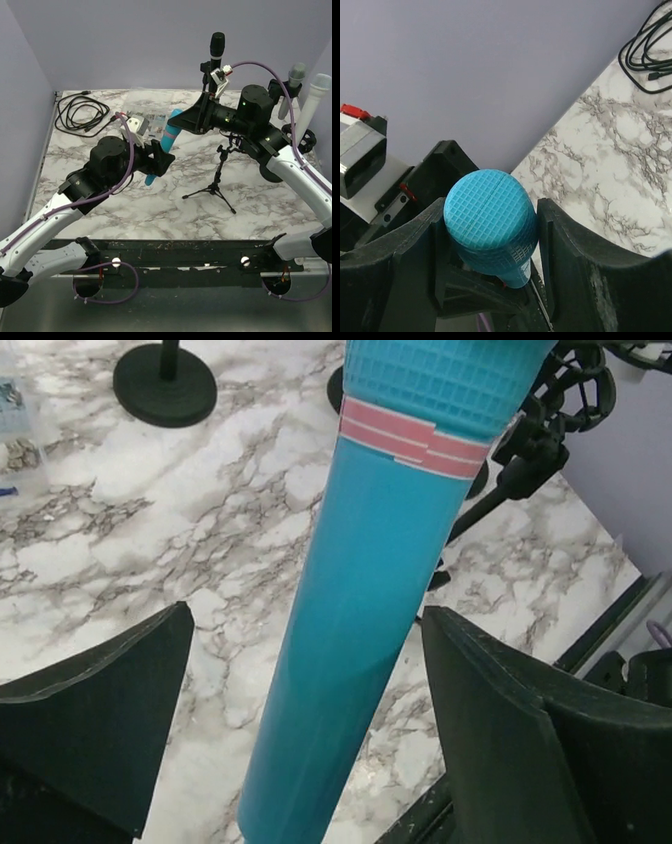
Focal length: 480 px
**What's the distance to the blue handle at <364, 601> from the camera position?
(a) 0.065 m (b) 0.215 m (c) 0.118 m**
c

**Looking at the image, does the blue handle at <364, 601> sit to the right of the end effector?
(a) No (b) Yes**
b

